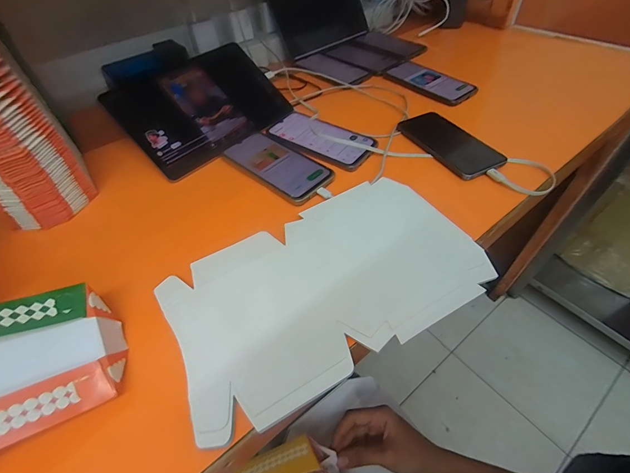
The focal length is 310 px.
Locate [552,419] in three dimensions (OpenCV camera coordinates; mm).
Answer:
(702, 542, 905)

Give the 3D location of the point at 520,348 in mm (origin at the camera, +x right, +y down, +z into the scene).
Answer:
(707, 387, 1061)

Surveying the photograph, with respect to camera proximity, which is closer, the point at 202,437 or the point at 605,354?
the point at 202,437

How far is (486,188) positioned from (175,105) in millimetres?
473

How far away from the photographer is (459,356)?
1.06 meters

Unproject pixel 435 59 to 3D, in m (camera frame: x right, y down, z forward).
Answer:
(0.333, -0.487, 0.869)

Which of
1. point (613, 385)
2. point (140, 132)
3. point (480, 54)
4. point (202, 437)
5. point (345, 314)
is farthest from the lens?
point (613, 385)

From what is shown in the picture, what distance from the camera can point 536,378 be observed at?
0.99 metres

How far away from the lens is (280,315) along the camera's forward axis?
1.026 feet

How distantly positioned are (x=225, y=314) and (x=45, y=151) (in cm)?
29.8

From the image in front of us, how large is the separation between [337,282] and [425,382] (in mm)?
867

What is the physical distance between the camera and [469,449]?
2.819 feet

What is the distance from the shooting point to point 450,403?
0.96 meters

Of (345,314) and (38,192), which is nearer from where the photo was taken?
(345,314)

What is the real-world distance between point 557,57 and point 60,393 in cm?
105.1

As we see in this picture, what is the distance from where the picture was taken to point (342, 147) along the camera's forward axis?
0.47m

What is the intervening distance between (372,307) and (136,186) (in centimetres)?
37.1

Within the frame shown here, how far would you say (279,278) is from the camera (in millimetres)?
336

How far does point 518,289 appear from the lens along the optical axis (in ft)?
3.87

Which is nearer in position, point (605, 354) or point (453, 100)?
point (453, 100)

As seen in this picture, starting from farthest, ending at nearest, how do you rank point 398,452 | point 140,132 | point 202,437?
point 140,132, point 398,452, point 202,437

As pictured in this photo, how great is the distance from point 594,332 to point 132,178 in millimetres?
1415

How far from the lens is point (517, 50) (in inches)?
30.77
